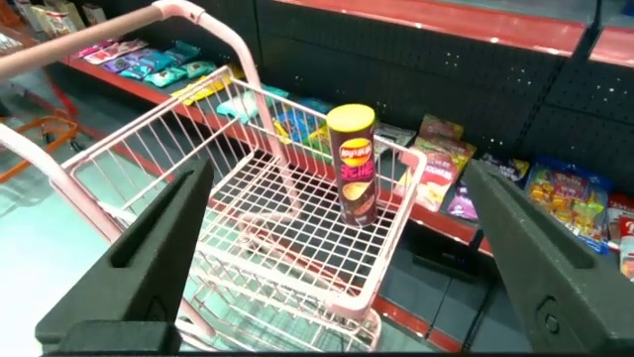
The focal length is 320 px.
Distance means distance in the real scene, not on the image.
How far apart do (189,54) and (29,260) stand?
1116 millimetres

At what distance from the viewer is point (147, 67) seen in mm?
1226

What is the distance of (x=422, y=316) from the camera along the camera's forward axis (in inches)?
37.62

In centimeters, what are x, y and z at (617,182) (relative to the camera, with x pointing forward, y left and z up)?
(74.2, -69.5, 1.3)

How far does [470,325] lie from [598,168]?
535 millimetres

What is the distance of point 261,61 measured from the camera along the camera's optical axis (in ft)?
3.663

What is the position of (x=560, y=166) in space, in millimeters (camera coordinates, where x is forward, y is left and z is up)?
(761, -577, 54)

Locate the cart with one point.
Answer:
(295,282)

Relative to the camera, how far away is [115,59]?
4.240 feet

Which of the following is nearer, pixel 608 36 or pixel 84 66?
pixel 608 36

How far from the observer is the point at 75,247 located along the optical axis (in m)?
1.376

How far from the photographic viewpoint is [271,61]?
1.091m

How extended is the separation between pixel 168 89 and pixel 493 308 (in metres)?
1.304

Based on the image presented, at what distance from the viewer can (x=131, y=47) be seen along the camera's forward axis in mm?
1358

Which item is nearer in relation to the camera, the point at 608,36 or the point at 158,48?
the point at 608,36

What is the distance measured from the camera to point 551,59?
0.664m

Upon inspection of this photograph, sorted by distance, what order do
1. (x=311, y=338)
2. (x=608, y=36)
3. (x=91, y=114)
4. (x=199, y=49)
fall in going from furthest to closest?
(x=91, y=114) → (x=199, y=49) → (x=311, y=338) → (x=608, y=36)

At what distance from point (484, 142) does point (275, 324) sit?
836 mm
